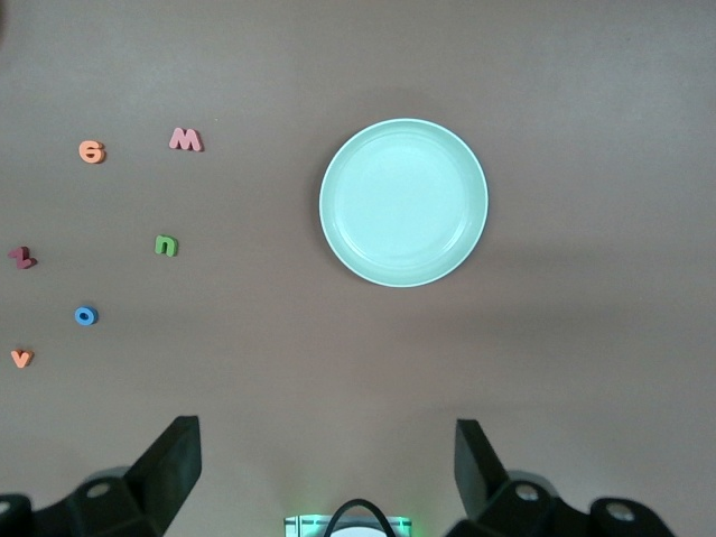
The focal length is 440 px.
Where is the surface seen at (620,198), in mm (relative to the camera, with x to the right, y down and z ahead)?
(323, -86, 529)

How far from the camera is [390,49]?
0.487 metres

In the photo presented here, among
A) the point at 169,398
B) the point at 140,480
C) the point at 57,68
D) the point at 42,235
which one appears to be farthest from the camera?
the point at 169,398

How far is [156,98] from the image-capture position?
501 mm

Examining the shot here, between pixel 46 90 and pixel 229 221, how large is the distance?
9.90 inches

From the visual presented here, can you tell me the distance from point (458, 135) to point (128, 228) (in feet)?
1.383

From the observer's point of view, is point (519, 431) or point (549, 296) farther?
point (519, 431)

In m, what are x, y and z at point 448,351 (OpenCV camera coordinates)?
(0.122, 0.112, 0.582)

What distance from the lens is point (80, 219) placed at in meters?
0.538

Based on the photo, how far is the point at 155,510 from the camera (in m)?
0.117

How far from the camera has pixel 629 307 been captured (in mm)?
564

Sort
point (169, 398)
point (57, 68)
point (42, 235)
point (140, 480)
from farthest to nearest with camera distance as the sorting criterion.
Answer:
point (169, 398)
point (42, 235)
point (57, 68)
point (140, 480)

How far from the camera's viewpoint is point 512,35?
483mm

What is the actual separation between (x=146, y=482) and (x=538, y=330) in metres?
0.547

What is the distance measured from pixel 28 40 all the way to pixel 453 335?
0.610m

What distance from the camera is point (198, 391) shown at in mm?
601

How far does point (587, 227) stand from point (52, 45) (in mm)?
664

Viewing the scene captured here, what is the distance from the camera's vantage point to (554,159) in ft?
1.699

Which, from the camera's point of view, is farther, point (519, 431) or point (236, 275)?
point (519, 431)

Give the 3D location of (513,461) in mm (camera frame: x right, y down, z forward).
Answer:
(227, 281, 625)

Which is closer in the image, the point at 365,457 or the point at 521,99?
the point at 521,99

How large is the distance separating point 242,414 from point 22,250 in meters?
0.351

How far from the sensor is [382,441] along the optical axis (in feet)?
2.028
